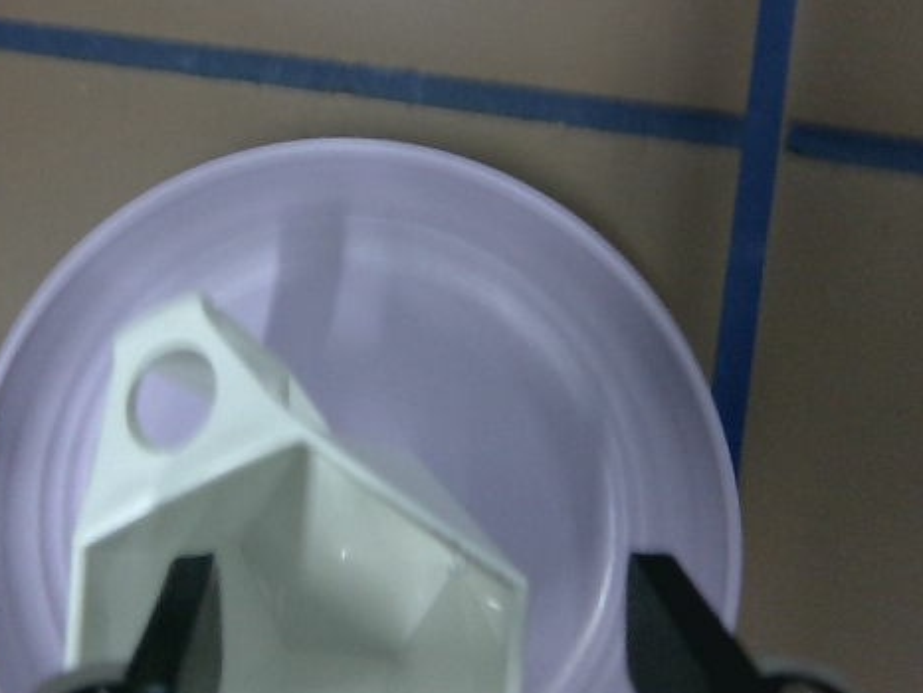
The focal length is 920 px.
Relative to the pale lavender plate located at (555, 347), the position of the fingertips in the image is lower.
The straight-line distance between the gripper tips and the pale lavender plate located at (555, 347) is 4.0 in.
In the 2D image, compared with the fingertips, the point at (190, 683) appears lower.
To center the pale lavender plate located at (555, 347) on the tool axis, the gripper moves 1.6 in right and 0.9 in up.
